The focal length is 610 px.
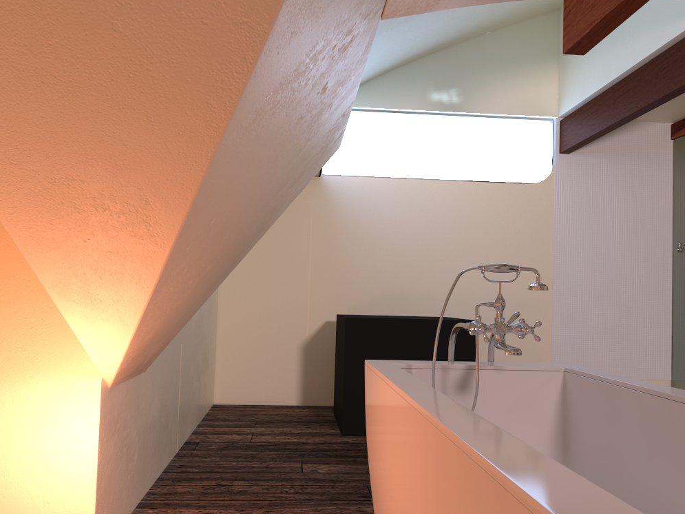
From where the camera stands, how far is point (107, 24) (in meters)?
0.90

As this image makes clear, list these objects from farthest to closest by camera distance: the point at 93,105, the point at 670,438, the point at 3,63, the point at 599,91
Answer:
the point at 599,91, the point at 670,438, the point at 93,105, the point at 3,63

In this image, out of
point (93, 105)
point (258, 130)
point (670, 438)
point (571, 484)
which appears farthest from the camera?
point (670, 438)

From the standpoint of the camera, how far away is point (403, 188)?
17.1 ft

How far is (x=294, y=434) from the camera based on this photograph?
3.93 meters

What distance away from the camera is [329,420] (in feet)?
14.5

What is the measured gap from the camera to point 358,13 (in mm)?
1282

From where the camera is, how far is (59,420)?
1.96 meters

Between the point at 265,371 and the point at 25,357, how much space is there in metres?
3.11

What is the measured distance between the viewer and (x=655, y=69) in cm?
399

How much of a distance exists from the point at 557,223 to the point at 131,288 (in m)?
4.48

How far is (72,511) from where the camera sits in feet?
6.43

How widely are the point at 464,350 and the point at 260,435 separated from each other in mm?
1436

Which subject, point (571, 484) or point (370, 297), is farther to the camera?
point (370, 297)

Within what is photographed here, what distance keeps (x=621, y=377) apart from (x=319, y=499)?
1407 mm

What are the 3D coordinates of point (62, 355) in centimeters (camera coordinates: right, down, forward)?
(-91, 32, 197)

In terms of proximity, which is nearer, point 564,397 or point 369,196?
point 564,397

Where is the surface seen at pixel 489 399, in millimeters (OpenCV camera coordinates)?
(522, 509, 2157)

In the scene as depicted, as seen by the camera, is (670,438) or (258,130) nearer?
(258,130)

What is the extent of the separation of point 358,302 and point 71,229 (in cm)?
388

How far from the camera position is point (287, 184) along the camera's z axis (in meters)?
2.16

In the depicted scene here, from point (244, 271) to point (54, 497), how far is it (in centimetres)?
314

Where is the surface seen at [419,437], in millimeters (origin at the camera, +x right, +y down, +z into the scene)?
(166, 387, 1296)
